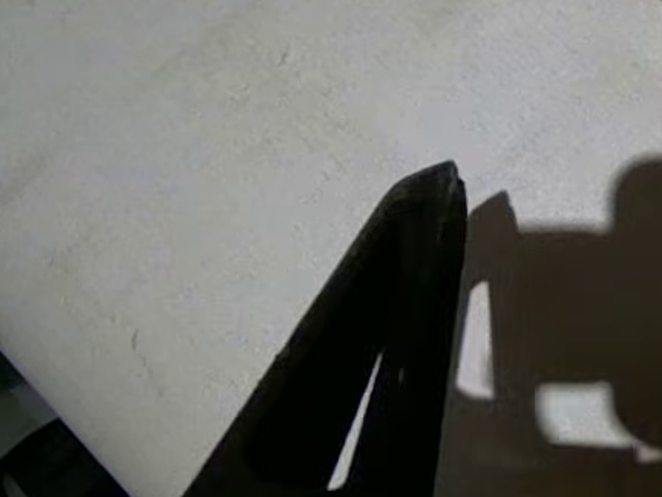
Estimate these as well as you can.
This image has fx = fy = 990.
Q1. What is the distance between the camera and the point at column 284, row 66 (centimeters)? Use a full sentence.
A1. Measured from the camera, the point at column 284, row 66 is 18 centimetres away.

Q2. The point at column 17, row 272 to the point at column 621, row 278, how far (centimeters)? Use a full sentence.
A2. The straight-line distance between the point at column 17, row 272 and the point at column 621, row 278 is 11 centimetres.

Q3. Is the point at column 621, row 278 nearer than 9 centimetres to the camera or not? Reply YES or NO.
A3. NO

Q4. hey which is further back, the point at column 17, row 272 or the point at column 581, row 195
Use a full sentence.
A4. Ranking the point at column 17, row 272 and the point at column 581, row 195 by depth, the farther comes out as the point at column 17, row 272.

